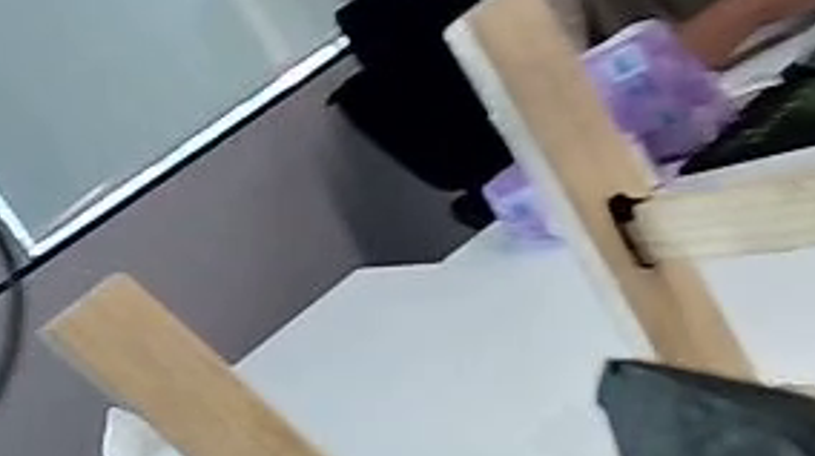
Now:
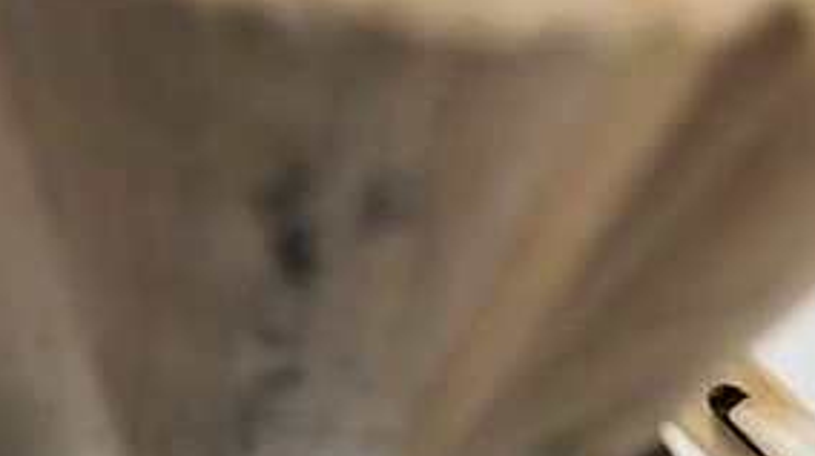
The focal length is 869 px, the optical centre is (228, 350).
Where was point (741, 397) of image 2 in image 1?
out of view
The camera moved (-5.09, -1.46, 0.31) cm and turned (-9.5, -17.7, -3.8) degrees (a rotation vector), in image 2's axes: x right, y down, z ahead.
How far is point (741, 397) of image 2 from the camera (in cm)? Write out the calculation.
Same point in image 1: out of view, so can't triangulate
Estimated depth ≈ 27.7 cm
